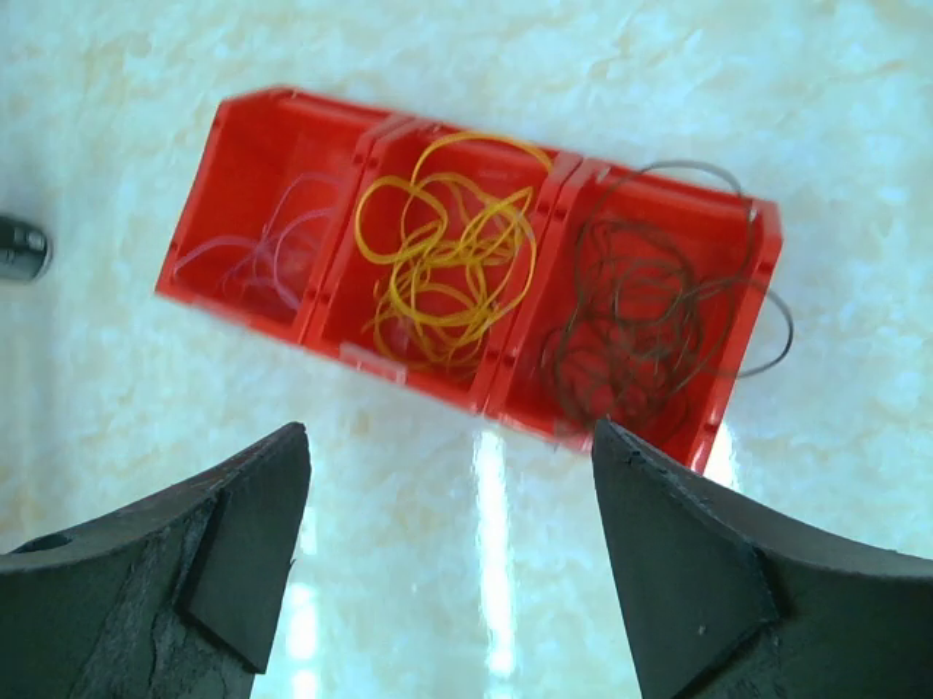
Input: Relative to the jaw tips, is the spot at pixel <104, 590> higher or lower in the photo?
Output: The spot at pixel <104, 590> is lower in the photo.
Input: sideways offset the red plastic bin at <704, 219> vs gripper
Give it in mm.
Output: The left/right displacement of the red plastic bin at <704, 219> relative to the tool tip is 149 mm right.
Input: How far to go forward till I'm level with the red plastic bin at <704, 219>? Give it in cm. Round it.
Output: The forward offset of the red plastic bin at <704, 219> from the gripper's fingertips along the tool axis is 20 cm.
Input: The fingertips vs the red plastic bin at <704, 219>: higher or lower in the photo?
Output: In the photo, the fingertips appear lower than the red plastic bin at <704, 219>.
